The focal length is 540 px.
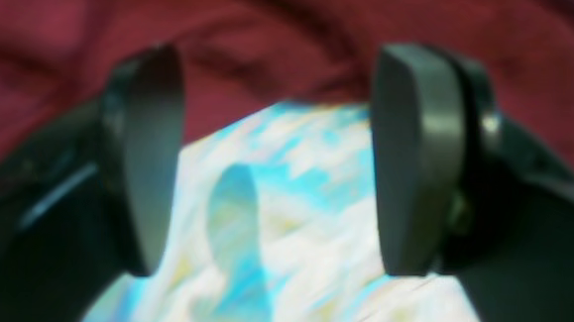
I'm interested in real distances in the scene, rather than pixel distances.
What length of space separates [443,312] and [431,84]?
218mm

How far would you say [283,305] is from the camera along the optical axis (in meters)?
0.25

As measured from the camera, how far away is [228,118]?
0.25 m

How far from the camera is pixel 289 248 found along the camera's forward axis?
25.6 centimetres

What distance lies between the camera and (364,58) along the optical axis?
10.19 inches

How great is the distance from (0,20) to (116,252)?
0.538 feet

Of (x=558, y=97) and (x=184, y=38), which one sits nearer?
(x=184, y=38)

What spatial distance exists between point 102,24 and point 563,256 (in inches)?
8.23

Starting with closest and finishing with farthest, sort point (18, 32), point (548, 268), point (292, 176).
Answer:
1. point (548, 268)
2. point (18, 32)
3. point (292, 176)

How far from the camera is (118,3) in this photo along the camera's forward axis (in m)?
0.23

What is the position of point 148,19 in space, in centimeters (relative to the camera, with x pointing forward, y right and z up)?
(23.5, -6.2, 6.3)

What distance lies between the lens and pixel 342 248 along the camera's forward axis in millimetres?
263

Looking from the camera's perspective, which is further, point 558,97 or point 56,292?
point 558,97

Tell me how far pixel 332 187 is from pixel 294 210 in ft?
0.07

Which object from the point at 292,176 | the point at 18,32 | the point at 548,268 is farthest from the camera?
the point at 292,176

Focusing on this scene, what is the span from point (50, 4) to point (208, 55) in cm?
6.9

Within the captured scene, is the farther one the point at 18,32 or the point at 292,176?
the point at 292,176

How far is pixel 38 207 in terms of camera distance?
73 mm

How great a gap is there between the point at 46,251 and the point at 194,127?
0.557 feet

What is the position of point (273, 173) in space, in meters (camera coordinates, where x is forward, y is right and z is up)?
(0.255, -0.006, -0.006)

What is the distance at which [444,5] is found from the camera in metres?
0.27

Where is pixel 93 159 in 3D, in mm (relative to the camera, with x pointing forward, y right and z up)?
(83, -30, 0)

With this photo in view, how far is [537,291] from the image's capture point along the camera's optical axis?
75 millimetres
